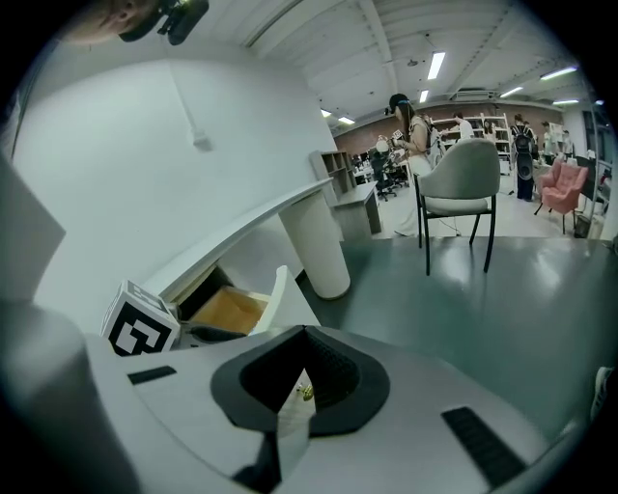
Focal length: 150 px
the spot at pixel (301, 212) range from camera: 73.8 centimetres
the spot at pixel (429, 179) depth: 57.3 centimetres
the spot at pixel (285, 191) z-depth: 118.7 centimetres
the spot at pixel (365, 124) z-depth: 410.7 centimetres
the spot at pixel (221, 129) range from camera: 72.8 centimetres
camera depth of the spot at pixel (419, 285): 80.8 centimetres
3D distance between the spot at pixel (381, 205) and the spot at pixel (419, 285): 272.6 centimetres
